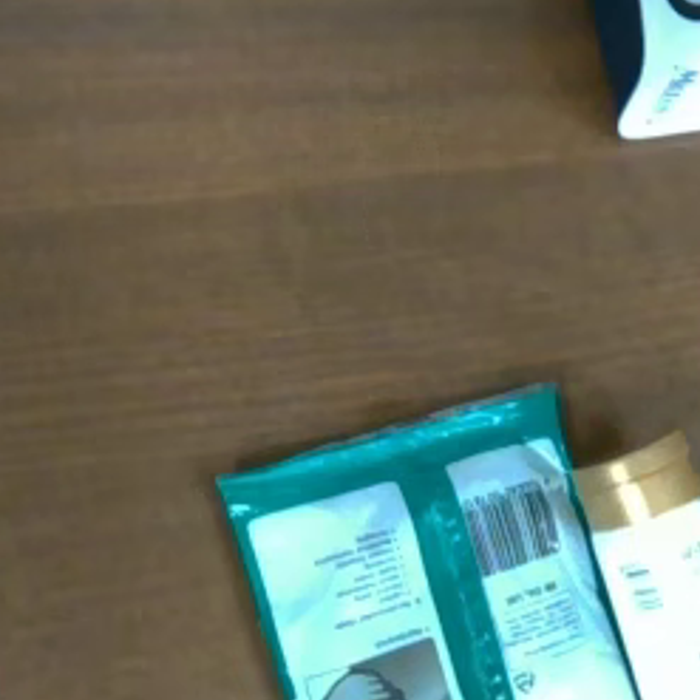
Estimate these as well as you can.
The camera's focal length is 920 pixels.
Operator: Not the length, the width: how wide is the barcode? Tell me briefly.
Robot: About 35 mm across.
